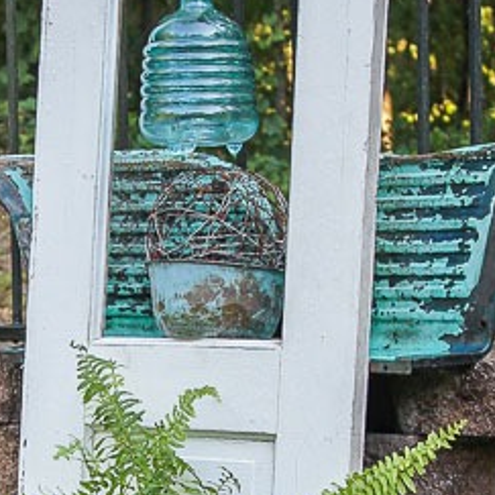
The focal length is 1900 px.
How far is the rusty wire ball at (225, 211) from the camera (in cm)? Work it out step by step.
Opposite edges: (149, 217), (287, 217)
True size ≈ 25.4 cm
Size in pixels = 287 - 149 = 138 px
Depth = focal length × true size / size in pixels = 1900 × 25.4 / 138 = 349.7 cm
